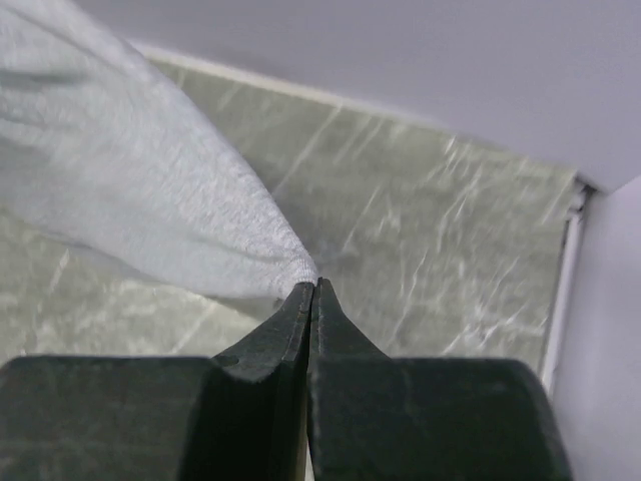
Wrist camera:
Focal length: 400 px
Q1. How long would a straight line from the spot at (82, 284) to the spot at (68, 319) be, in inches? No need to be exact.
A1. 2 in

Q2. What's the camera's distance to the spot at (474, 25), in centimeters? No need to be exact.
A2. 36 cm

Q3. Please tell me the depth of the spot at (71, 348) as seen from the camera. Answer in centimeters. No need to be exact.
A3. 48 cm

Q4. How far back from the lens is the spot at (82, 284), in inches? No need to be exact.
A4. 20 in

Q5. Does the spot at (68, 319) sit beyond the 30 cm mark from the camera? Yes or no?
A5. yes

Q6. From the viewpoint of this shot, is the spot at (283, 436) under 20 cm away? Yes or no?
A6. yes

